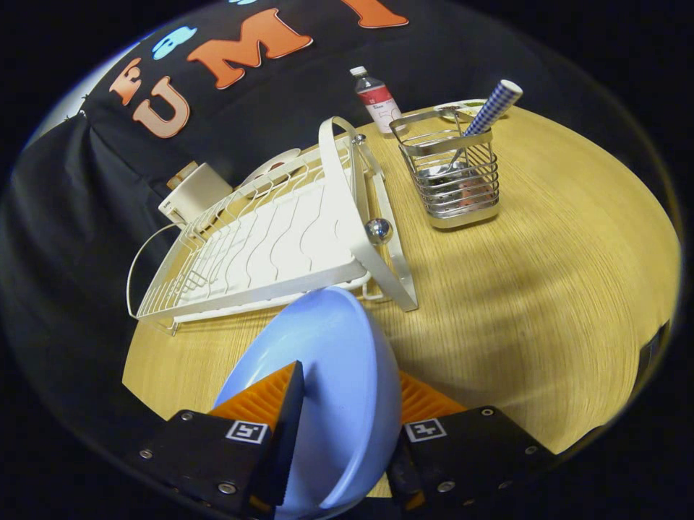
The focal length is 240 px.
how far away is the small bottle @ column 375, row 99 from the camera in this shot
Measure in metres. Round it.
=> 0.32 meters
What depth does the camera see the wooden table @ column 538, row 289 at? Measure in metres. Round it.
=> 0.13 meters
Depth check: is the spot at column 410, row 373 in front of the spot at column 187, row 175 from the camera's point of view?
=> Yep
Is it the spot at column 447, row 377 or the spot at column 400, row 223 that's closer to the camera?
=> The spot at column 447, row 377
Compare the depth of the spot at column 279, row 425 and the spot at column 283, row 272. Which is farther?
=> The spot at column 283, row 272
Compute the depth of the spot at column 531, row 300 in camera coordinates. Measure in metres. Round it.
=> 0.13 meters
